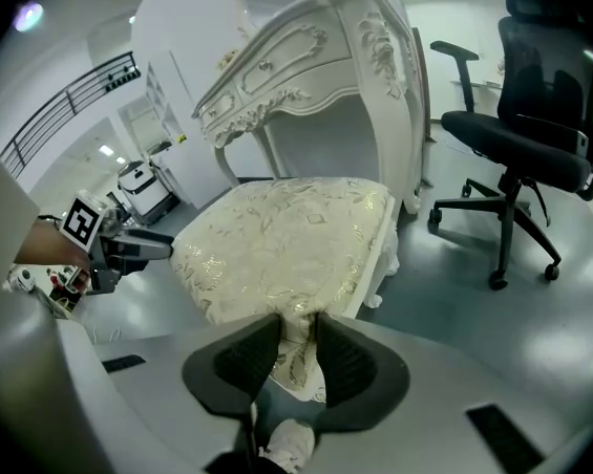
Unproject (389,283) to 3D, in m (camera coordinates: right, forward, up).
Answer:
(0.330, 0.505, -0.167)

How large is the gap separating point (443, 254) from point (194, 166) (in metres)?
2.287

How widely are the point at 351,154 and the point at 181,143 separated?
5.987ft

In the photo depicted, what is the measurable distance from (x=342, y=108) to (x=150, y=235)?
86.8cm

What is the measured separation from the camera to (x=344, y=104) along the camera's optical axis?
1.942ft

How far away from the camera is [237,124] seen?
0.520 meters

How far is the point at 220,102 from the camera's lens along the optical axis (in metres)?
0.483

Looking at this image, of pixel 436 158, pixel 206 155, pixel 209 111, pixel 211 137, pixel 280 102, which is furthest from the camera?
pixel 206 155

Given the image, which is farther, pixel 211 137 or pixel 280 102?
pixel 211 137

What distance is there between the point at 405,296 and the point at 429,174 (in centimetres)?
92.8

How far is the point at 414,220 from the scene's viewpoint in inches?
25.57

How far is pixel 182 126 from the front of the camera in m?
1.339

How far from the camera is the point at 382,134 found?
252 mm

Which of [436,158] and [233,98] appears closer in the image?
[233,98]

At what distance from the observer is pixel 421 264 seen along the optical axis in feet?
1.649

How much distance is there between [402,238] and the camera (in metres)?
0.611

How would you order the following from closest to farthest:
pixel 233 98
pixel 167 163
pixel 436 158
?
pixel 233 98 < pixel 436 158 < pixel 167 163

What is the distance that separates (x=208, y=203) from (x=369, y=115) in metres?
2.034

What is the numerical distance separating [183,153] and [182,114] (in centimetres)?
45.2

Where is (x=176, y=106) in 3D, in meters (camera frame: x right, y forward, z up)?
(-1.324, 1.204, 1.434)

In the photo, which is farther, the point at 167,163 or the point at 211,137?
the point at 167,163

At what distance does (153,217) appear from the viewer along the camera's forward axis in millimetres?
2177

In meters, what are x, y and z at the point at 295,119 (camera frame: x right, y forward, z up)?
(-0.008, 0.808, 0.695)
